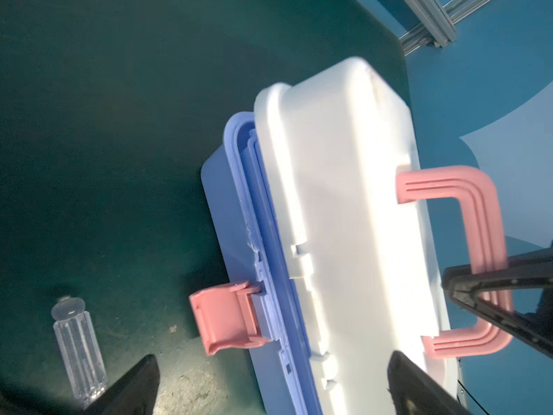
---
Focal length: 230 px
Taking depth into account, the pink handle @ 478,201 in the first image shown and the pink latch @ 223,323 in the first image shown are 8 in apart.
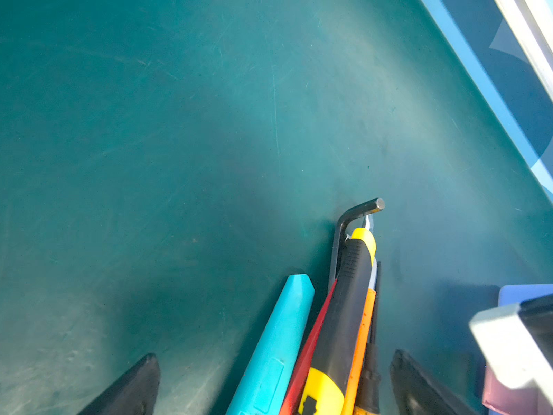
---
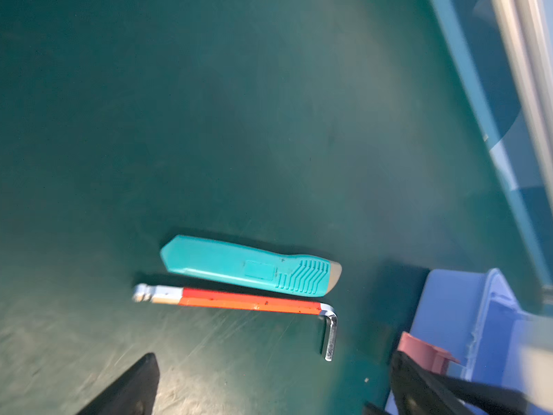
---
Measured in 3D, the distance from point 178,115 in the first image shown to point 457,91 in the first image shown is 25 in.
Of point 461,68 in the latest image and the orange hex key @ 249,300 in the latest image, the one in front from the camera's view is the orange hex key @ 249,300 in the latest image.
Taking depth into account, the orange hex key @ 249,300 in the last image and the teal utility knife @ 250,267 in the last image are 1 in apart.
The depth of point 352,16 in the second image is 10 in.
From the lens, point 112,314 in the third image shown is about 5 in away.
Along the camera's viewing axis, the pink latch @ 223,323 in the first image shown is 7 in out.
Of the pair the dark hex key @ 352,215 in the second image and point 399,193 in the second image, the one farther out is point 399,193 in the second image.
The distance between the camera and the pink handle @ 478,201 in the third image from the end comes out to 6 in.
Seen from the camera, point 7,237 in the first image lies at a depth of 5 in.
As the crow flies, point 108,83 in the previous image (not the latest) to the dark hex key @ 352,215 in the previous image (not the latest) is 7 in.
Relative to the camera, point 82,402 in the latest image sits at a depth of 5 in.
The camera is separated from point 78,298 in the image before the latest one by 4 in.
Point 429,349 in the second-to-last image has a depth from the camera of 8 in.
